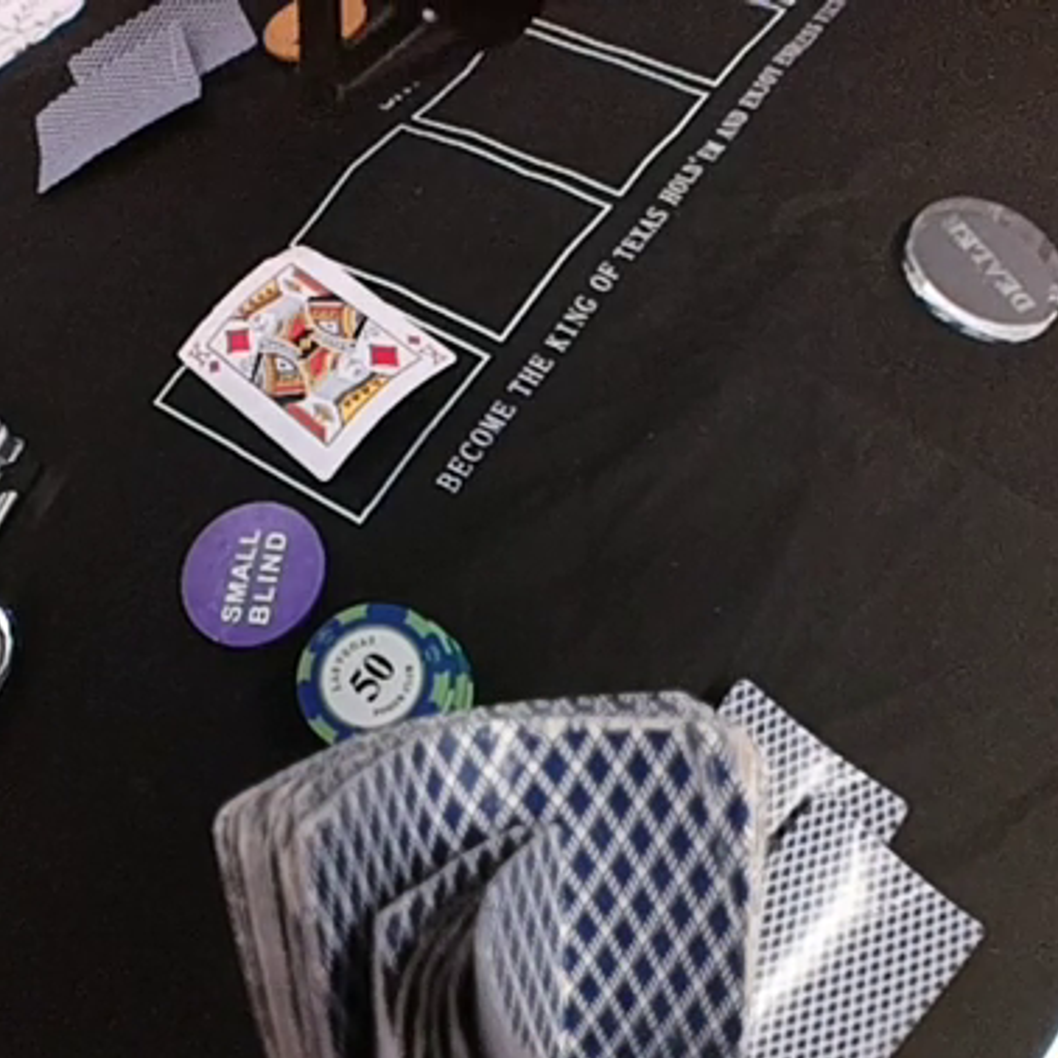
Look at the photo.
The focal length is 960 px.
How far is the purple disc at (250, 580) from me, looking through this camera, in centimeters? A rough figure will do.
About 28 cm.
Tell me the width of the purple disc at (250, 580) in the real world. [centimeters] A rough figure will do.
That'd be about 5 cm.
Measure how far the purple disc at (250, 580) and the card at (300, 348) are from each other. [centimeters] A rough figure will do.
approx 8 cm
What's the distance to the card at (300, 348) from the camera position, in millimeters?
The depth is 302 mm.
